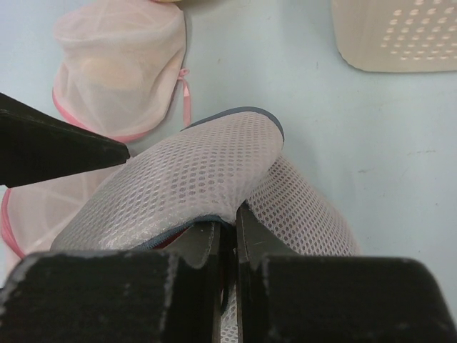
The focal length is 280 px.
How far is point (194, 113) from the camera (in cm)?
34.7
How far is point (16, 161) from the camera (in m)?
0.138
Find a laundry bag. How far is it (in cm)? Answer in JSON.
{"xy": [119, 71], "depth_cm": 32.2}
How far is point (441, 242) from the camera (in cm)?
25.1
